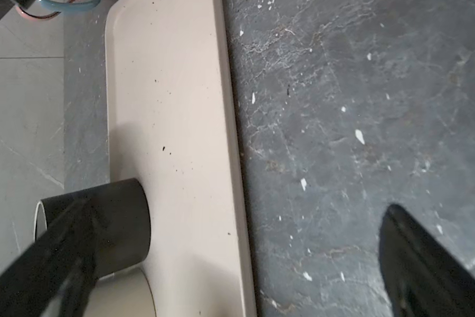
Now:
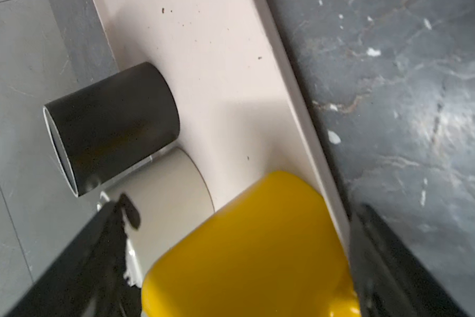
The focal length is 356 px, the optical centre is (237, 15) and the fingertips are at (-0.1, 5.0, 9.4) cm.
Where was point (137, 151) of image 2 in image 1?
[105, 266]
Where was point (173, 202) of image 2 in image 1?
out of view
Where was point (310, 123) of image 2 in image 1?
[254, 308]
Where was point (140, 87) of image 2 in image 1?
[125, 205]
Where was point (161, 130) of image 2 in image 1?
[131, 251]
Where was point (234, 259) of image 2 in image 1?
out of view
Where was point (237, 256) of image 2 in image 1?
out of view
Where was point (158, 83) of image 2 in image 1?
[141, 203]
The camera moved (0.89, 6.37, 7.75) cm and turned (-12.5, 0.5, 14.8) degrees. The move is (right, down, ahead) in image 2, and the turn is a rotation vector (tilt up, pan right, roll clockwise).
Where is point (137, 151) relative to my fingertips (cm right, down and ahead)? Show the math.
Same point in image 1: (105, 266)
Lens distortion: small, but non-square pixels can throw off triangulation
Depth by eye ≈ 31.6 cm
Right of the camera ≈ -8.8 cm
Down from the camera ≈ 11.3 cm
Offset = (right, down, depth) - fingertips = (-8.8, 11.3, 31.6) - (-0.1, 5.0, 9.4) = (-8.7, 6.3, 22.2) cm
Would closing now pinch that exact spot? no
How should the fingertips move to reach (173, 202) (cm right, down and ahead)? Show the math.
Same point in image 1: out of view, so can't triangulate
Depth by eye ≈ 31.0 cm
Right of the camera ≈ -5.5 cm
Down from the camera ≈ 15.2 cm
Offset = (right, down, depth) - fingertips = (-5.5, 15.2, 31.0) - (-0.1, 5.0, 9.4) = (-5.4, 10.2, 21.6) cm
Would closing now pinch that exact spot? no
